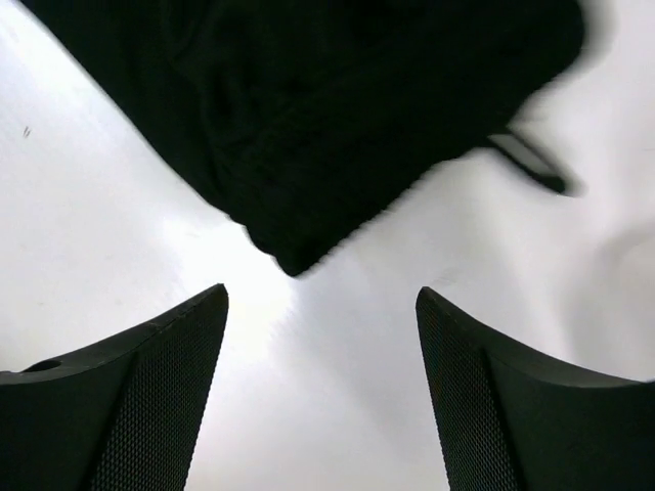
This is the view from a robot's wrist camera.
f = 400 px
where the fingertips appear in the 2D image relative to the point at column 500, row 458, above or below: above
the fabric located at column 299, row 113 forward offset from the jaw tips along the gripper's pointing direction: 6 cm
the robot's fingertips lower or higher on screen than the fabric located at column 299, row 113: lower
